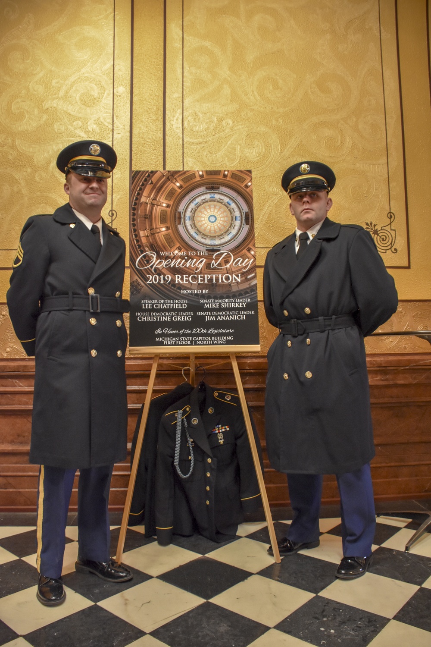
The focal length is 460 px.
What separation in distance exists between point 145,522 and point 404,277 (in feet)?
7.16

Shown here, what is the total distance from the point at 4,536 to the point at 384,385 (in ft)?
7.66

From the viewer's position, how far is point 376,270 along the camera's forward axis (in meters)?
2.01

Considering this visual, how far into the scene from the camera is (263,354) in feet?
9.41

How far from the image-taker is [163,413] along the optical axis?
8.41 ft

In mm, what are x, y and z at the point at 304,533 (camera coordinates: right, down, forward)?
(436, 1029, 2256)

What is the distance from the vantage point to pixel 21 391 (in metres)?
2.78

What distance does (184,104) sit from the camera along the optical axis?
300 centimetres

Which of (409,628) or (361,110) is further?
(361,110)

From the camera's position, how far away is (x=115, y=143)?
2.96 meters

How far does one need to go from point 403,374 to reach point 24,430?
236cm

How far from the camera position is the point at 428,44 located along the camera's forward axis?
313 centimetres

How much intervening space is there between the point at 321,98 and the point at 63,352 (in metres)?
2.40

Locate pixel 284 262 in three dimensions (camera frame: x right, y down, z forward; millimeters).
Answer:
(335, -299, 2244)

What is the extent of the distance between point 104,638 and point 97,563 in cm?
50

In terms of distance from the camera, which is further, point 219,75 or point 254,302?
point 219,75

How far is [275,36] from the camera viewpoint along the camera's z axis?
3.07m

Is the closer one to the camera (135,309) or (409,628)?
(409,628)

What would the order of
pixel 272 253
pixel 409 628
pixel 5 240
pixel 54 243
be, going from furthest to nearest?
pixel 5 240 → pixel 272 253 → pixel 54 243 → pixel 409 628

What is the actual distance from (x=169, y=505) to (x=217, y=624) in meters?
0.78

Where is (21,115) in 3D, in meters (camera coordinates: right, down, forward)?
(-1.26, -1.36, 3.00)

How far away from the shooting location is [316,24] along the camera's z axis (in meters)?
3.09

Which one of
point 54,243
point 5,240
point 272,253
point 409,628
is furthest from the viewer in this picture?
point 5,240
